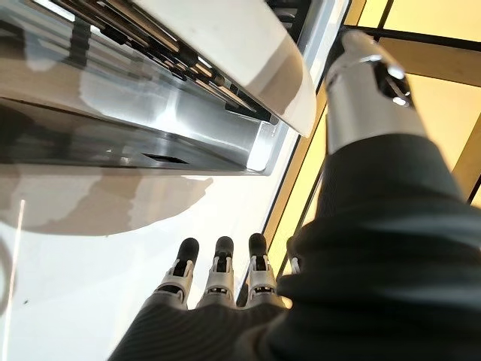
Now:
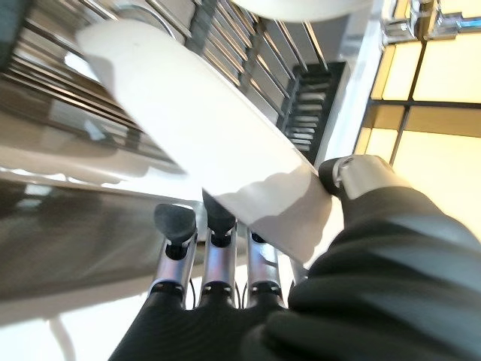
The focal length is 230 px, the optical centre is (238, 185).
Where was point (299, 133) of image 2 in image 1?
hidden
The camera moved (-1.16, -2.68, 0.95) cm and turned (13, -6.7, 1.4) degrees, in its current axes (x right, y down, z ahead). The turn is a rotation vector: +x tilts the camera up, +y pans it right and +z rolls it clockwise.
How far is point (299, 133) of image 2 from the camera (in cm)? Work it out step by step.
Same point in image 1: hidden, so can't triangulate
Depth by eye ≈ 32.3 cm
